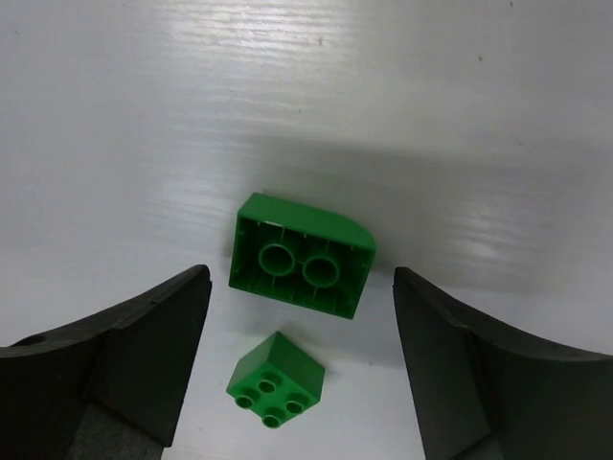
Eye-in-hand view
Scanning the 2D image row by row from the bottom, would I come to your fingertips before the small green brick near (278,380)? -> No.
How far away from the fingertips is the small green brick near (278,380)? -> 4.9 cm.
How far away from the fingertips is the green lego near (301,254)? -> 1.9 cm.
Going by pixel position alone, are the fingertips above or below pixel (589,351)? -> Above.
